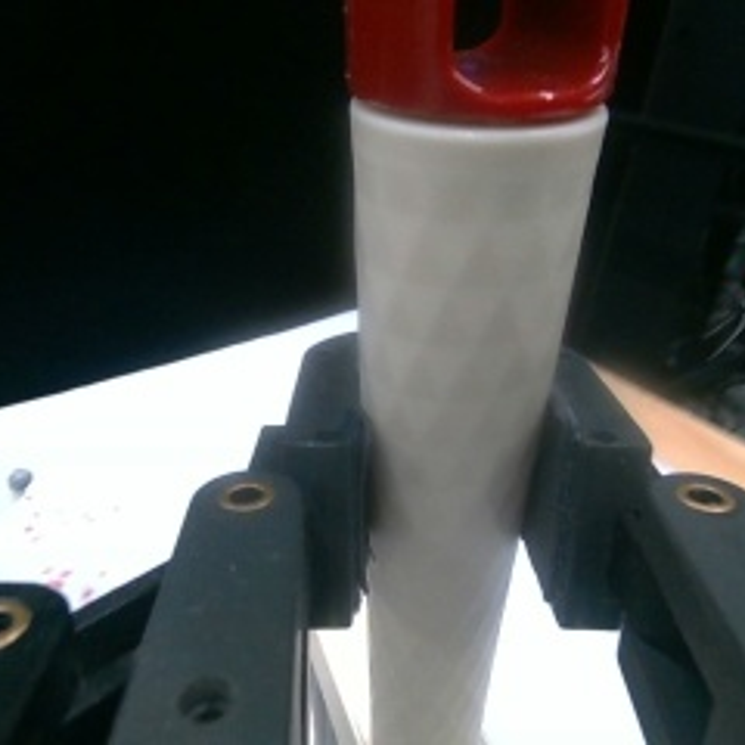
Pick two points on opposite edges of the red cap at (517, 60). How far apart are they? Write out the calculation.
Physical size ≈ 2.5 cm
Edge pixels: (349, 60), (616, 60)
Size in pixels = 616 − 349 = 267 px
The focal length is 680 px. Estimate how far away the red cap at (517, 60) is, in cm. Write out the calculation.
Depth = focal length × physical size / size in pixels = 680 × 2.5 / 267 = 6.4 cm
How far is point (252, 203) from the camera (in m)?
1.06
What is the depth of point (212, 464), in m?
0.38
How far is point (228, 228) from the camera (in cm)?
104.8
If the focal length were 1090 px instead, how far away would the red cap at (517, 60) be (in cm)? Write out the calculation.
Depth = focal length × physical size / size in pixels = 1090 × 2.5 / 267 = 10.2 cm
